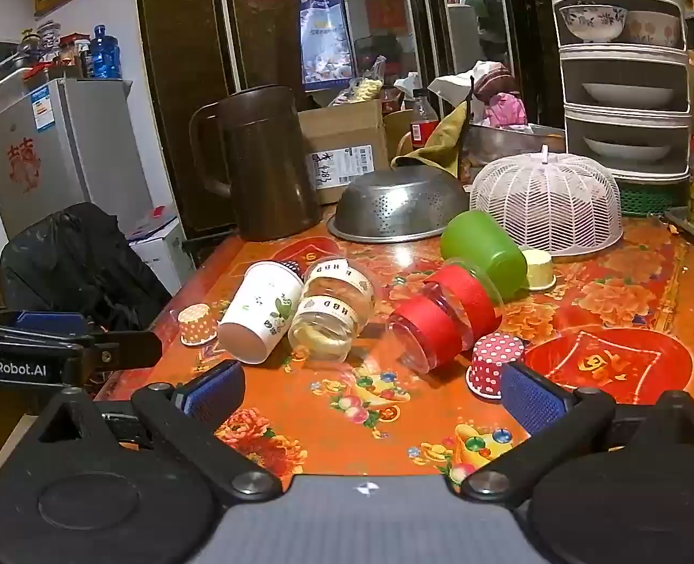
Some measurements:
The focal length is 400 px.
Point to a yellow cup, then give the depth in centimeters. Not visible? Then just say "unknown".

(538, 268), 36.9 centimeters

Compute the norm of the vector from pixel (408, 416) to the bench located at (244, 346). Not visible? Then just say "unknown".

unknown

